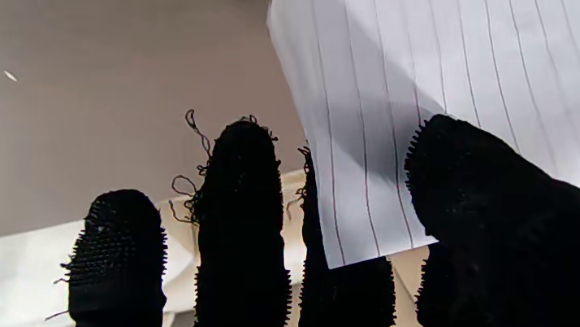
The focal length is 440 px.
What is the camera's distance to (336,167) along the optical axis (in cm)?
10.6

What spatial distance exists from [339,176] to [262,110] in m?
0.204

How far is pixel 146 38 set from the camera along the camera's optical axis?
203 mm

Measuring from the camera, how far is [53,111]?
260mm

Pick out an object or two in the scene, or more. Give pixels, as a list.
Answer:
- white lined letter [480,58]

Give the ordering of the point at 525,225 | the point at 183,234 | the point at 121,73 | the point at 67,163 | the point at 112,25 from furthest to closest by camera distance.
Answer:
the point at 183,234, the point at 67,163, the point at 121,73, the point at 112,25, the point at 525,225

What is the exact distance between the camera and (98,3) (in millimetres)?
177

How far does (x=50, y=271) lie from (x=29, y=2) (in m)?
0.549

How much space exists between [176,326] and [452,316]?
1.818ft

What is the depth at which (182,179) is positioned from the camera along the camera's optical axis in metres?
0.436

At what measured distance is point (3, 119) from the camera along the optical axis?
0.857ft

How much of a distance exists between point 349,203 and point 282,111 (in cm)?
21.4

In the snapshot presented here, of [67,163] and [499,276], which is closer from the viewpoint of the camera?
[499,276]

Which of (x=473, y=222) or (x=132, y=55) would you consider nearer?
(x=473, y=222)

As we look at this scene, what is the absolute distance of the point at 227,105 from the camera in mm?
288

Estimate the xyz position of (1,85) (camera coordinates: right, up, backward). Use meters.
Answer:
(-0.133, 0.036, -0.225)

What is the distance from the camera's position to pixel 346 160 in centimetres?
10.6

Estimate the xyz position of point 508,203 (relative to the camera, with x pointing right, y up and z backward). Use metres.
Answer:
(0.034, -0.006, -0.065)
